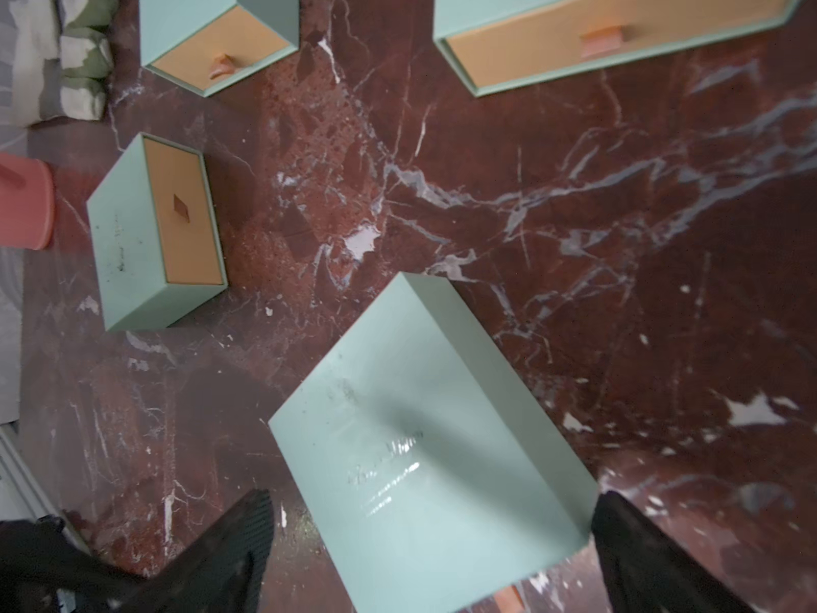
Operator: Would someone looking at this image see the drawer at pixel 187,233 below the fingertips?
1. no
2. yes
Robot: 1
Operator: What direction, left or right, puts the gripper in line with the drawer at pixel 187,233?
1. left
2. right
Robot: 1
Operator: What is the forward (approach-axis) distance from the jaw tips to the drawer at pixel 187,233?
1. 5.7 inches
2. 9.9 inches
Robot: 1
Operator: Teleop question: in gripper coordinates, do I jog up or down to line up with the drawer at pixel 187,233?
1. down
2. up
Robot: 2
